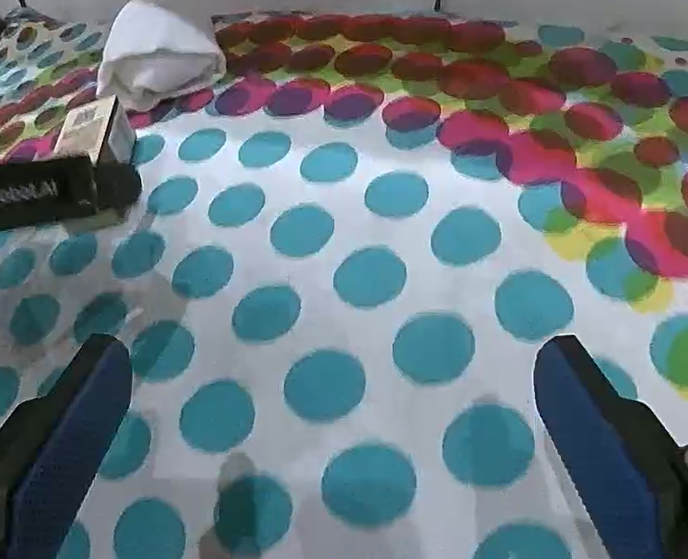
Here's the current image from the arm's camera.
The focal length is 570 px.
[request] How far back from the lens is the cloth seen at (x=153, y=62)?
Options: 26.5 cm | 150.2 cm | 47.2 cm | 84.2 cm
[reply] 26.5 cm
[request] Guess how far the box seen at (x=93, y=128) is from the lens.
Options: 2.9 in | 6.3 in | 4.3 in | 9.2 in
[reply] 9.2 in
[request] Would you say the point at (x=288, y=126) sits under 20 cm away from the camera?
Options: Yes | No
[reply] No
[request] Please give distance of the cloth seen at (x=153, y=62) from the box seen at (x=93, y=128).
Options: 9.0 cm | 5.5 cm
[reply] 5.5 cm
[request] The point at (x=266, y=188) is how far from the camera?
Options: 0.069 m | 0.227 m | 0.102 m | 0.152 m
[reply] 0.227 m
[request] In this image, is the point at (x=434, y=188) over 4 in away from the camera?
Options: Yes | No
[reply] Yes
